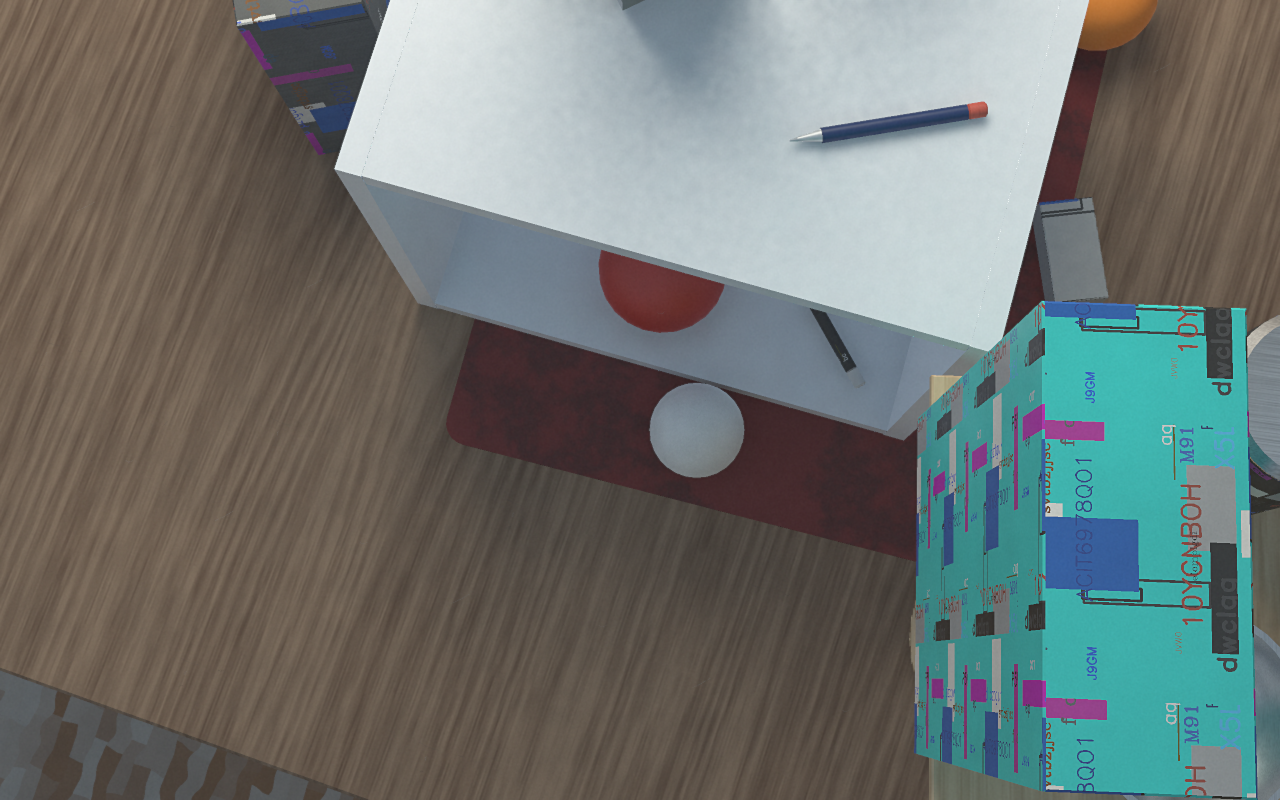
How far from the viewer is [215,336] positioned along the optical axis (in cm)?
104.4

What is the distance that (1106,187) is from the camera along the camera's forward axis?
1.058 meters

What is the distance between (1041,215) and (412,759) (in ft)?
1.699

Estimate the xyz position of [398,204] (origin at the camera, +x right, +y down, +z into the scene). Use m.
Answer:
(-0.127, -0.103, 0.859)

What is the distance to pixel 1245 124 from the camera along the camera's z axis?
106.4cm

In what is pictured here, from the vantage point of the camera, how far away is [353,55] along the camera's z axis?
916 millimetres

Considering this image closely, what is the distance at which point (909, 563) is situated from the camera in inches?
40.08

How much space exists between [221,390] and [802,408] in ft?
1.209

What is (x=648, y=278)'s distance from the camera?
0.963 m

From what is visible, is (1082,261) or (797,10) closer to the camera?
(797,10)

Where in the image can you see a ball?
[696,430]

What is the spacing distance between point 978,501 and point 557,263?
0.482 meters

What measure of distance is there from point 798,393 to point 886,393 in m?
0.055

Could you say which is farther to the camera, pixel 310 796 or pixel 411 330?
pixel 310 796

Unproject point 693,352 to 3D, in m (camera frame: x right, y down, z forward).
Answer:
(0.034, -0.030, 1.027)

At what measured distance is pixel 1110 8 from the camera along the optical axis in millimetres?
1012

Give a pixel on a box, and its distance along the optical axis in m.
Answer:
[1069,251], 1.025 m

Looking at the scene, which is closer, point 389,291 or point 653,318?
point 653,318

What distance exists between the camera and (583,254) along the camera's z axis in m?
1.037
